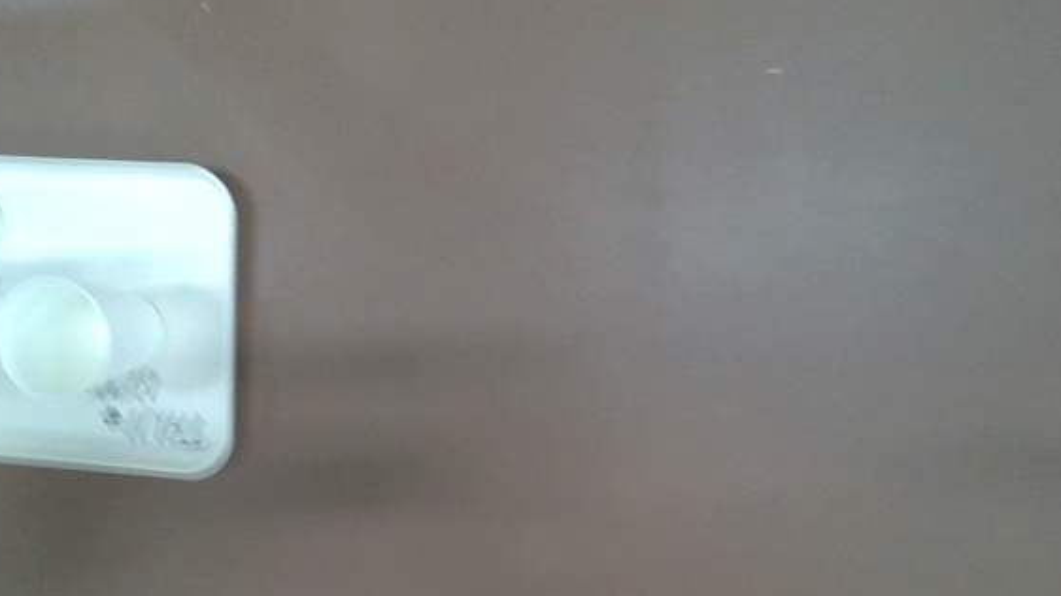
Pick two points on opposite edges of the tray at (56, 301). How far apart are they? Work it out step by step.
Real size: about 22.3 cm
Endpoints: (50, 464), (63, 161)
Size in the image = sqrt((63 - 50)^2 + (464 - 161)^2) = 303 px
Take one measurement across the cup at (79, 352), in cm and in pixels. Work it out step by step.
Real size: about 6.8 cm
Endpoints: (79, 285), (79, 395)
Size in the image = 395 - 285 = 110 px
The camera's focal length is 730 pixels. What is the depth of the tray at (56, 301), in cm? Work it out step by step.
Depth = focal length * real size / size in the image = 730 * 22.3 / 303 = 53.7 cm
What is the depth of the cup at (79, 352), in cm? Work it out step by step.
Depth = focal length * real size / size in the image = 730 * 6.8 / 110 = 45.1 cm
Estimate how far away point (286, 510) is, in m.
0.53
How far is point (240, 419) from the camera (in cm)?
52.6
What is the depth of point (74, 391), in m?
0.45
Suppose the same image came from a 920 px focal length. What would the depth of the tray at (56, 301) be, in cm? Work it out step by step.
Depth = focal length * real size / size in the image = 920 * 22.3 / 303 = 67.7 cm
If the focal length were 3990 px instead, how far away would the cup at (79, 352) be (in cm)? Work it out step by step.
Depth = focal length * real size / size in the image = 3990 * 6.8 / 110 = 246.7 cm
